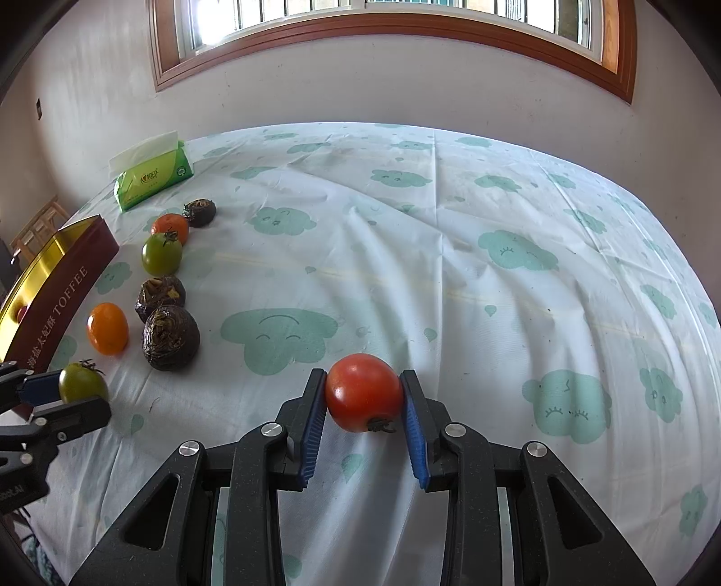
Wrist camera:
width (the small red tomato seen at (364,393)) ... 3.0 cm
